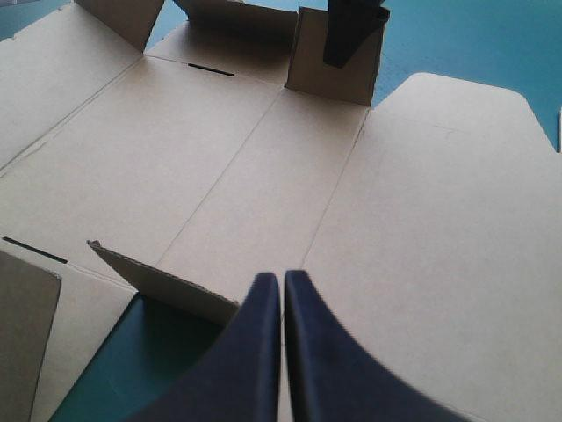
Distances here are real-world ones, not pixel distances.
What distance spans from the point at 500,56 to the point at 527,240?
298mm

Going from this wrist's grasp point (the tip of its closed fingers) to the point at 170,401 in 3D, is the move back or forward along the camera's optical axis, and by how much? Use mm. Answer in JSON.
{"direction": "back", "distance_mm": 56}

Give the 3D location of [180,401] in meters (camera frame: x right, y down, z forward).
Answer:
(-0.014, 0.031, 0.063)

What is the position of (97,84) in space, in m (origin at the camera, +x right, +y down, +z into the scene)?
(-0.197, -0.114, 0.478)

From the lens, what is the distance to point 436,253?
13.16 inches

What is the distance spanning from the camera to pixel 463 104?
0.472m

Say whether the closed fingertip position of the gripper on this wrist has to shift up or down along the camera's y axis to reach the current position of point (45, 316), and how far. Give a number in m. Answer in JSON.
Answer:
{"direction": "down", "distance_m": 0.037}

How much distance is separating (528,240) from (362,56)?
22.3 cm

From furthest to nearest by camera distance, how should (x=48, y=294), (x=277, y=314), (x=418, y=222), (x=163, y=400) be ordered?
(x=418, y=222) → (x=48, y=294) → (x=277, y=314) → (x=163, y=400)

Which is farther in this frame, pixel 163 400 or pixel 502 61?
pixel 502 61

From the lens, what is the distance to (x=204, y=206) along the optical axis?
0.362 m

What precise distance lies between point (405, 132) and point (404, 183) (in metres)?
0.074

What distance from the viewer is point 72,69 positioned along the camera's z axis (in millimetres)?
469

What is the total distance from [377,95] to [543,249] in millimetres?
227

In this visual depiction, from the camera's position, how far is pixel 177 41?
54.9cm

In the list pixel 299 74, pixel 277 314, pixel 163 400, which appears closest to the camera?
pixel 163 400

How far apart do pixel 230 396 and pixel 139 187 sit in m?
0.331

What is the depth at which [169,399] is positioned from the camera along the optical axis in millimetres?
64

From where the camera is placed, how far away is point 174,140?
41.9cm

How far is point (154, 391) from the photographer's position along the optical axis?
26.0 centimetres

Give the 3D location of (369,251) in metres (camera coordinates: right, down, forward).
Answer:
(0.070, 0.048, 0.334)

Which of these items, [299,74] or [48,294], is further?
[299,74]

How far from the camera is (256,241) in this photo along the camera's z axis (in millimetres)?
338

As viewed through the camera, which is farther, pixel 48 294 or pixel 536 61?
pixel 536 61

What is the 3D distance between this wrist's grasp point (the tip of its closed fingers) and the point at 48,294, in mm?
173

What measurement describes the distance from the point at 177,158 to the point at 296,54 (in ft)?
0.554

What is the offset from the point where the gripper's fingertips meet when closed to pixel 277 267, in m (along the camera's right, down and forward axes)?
(-0.001, 0.027, 0.202)
